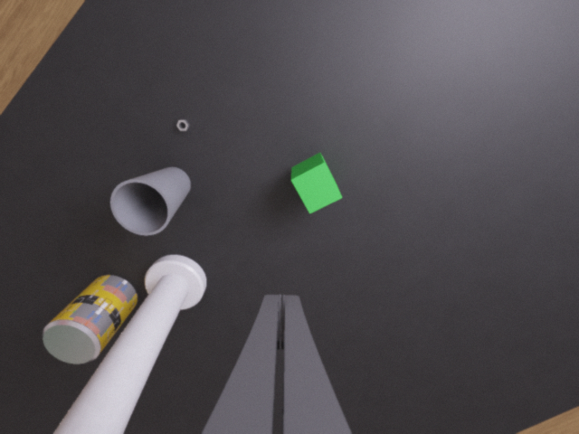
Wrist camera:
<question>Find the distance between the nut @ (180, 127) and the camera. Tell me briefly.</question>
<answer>Roughly 39.0 cm from the viewpoint.</answer>
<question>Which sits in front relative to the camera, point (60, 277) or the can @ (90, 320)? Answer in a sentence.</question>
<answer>The can @ (90, 320) is closer to the camera.</answer>
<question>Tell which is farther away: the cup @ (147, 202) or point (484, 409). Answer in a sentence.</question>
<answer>It's point (484, 409).</answer>
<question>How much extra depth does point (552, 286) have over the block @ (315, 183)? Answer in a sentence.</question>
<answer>Point (552, 286) is 12.2 cm farther back.</answer>
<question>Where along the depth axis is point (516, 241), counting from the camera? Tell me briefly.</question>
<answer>44.9 cm, roughly.</answer>
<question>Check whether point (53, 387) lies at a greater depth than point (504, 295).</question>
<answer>yes</answer>
